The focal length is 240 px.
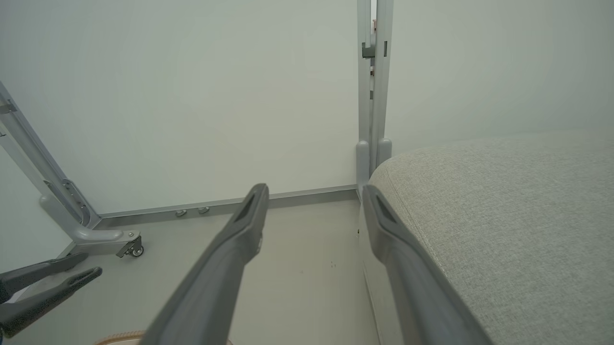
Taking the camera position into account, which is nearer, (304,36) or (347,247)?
(304,36)

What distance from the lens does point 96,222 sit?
767 mm

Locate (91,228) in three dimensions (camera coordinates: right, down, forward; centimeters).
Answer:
(-71.8, 18.8, 75.1)

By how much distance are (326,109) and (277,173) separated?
24.4cm

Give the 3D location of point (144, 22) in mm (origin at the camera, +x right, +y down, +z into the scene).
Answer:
(-365, -333, 503)

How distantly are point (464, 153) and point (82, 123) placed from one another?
888mm

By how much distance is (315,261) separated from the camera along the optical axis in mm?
615

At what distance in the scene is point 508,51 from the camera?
21.71 inches

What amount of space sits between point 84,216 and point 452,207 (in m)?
1.013

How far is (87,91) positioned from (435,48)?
867mm

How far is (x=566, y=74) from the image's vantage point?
22.87 inches

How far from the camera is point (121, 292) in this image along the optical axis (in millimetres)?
600

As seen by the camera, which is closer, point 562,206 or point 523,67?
point 562,206

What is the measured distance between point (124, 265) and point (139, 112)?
0.449 metres

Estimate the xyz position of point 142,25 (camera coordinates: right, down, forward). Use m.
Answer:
(-0.370, -0.329, 0.504)

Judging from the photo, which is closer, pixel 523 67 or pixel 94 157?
pixel 523 67

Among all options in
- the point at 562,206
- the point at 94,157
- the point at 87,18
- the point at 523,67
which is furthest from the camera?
the point at 94,157

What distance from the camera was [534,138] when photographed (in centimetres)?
35.6

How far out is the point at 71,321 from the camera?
0.541 m

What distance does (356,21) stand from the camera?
52.6cm

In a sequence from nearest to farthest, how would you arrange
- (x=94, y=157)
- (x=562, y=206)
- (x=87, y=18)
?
(x=562, y=206) → (x=87, y=18) → (x=94, y=157)

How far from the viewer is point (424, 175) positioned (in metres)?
0.332

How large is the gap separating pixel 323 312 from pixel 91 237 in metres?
0.696
